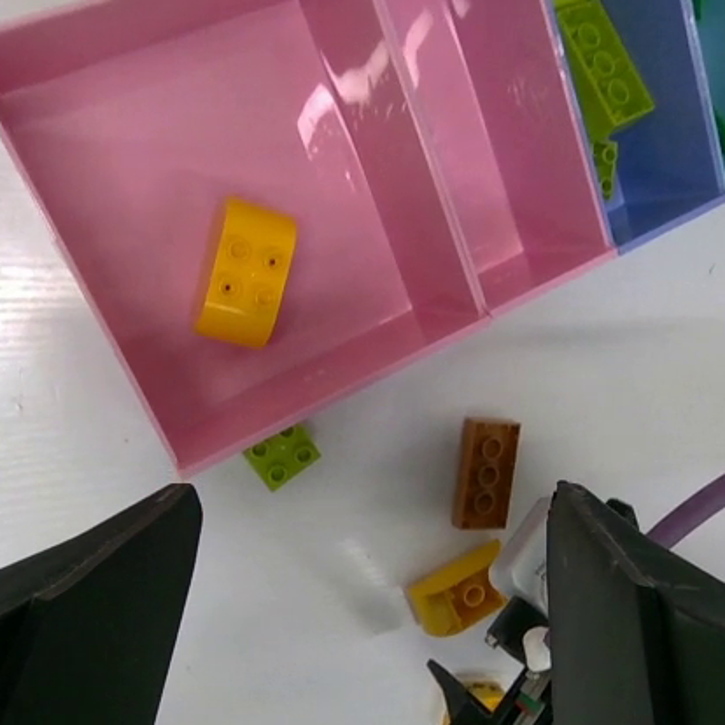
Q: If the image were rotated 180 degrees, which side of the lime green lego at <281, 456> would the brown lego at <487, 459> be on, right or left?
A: left
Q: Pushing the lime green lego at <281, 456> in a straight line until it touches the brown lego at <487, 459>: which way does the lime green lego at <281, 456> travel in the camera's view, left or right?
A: right
